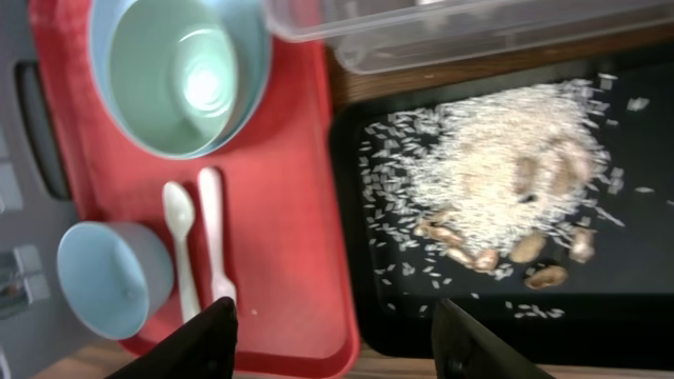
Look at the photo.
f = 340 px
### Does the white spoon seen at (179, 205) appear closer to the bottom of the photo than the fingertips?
no

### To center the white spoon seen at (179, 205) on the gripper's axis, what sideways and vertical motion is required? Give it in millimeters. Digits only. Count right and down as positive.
-148, 78

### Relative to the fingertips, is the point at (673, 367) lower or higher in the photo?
lower

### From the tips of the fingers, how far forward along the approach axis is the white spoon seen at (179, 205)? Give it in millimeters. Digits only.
215

